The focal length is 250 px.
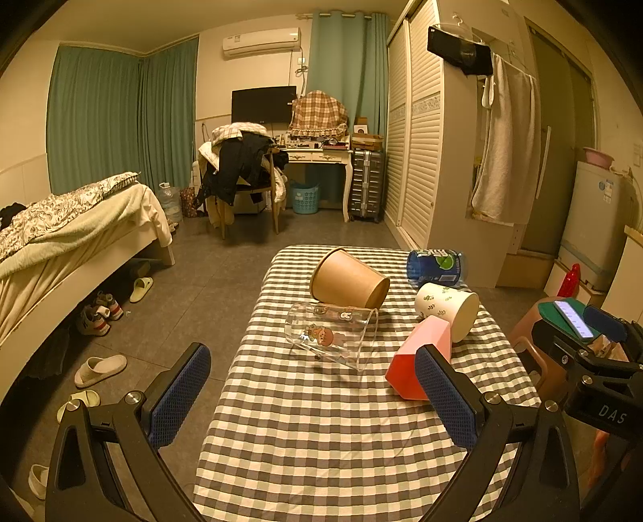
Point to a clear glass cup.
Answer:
(331,334)

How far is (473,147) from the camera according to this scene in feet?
3.143

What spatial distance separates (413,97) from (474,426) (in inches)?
82.32

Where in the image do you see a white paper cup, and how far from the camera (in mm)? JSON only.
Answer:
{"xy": [447, 307], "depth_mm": 284}

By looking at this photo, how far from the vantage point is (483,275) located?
1319mm

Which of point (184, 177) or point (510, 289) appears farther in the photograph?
point (184, 177)

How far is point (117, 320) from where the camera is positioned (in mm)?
1009

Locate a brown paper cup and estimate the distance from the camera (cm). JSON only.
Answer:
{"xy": [348, 279], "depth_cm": 32.4}

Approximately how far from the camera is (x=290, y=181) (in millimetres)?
2577

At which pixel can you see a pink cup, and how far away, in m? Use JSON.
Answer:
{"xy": [406, 371], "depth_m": 0.221}

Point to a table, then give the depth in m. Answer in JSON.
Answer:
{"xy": [322, 441], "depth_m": 0.191}

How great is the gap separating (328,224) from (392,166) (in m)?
0.856

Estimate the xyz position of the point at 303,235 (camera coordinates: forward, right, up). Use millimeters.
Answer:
(2046, -78, 326)

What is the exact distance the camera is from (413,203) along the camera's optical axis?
5.330 ft

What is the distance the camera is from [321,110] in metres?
2.132

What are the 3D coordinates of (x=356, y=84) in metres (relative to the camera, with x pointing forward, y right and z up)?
(2.018, 0.463, 2.025)

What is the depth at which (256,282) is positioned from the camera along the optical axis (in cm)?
141.6

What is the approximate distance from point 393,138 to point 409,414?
240.5 centimetres

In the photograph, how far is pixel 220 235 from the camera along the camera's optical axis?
2063mm

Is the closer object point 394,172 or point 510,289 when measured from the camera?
point 510,289

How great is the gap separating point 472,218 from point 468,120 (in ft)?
1.798

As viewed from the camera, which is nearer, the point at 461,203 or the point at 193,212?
the point at 461,203
